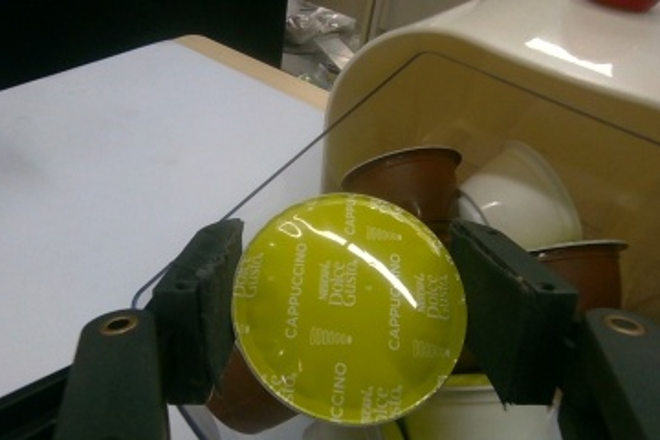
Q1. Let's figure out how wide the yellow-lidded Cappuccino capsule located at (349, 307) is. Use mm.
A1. 51 mm

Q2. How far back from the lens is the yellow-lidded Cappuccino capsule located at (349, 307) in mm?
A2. 86 mm

